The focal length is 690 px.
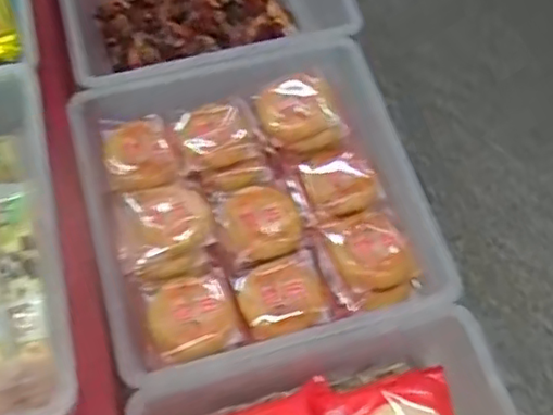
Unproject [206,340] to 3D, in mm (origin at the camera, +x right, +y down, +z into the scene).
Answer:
(-60, 115, 596)

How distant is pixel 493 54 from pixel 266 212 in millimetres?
1485

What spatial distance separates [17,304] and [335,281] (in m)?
0.280

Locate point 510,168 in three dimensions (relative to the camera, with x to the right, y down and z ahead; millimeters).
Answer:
(564, -93, 1691)

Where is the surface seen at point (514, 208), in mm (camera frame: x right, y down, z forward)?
(556, 1, 1637)

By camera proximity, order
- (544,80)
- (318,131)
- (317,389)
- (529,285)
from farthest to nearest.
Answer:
(544,80) > (529,285) > (318,131) > (317,389)

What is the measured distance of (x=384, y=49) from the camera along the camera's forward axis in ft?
6.906

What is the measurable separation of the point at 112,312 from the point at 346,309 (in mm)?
209

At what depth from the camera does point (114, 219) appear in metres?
0.642

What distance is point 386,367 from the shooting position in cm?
64.5

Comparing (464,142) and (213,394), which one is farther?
(464,142)

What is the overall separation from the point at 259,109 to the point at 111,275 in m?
0.228

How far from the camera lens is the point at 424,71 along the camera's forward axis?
6.719 feet

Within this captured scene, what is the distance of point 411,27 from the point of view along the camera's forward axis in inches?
80.77

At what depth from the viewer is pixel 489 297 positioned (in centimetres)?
152.5

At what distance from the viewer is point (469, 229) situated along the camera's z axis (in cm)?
158.0

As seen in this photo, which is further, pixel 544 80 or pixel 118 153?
pixel 544 80

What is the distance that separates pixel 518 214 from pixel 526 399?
0.429 meters

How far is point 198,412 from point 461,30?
63.99 inches

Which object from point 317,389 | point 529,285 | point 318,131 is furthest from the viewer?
point 529,285

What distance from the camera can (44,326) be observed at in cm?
46.1

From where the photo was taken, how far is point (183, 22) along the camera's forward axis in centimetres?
88.3
